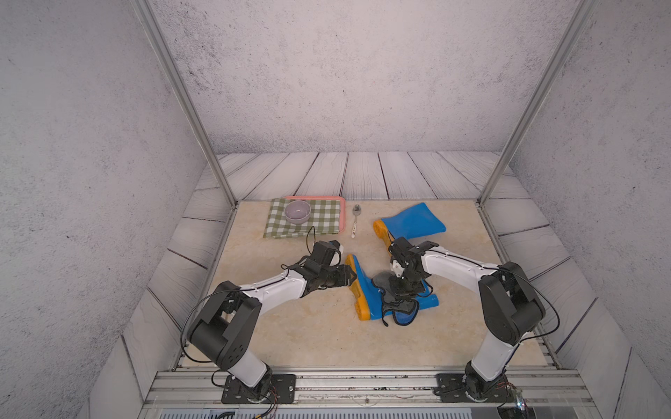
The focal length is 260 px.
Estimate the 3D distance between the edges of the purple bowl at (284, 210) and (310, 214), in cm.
11.8
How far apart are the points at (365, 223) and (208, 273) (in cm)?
66.9
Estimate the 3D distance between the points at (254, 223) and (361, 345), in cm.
67.4
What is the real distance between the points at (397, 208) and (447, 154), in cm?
30.5
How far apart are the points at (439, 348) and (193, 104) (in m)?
1.152
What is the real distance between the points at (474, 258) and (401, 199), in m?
0.419
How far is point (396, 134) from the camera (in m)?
1.021
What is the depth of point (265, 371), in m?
0.649
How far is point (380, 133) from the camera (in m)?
1.022
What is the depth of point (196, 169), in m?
0.990
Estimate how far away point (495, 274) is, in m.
0.515
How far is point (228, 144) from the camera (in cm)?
104.4
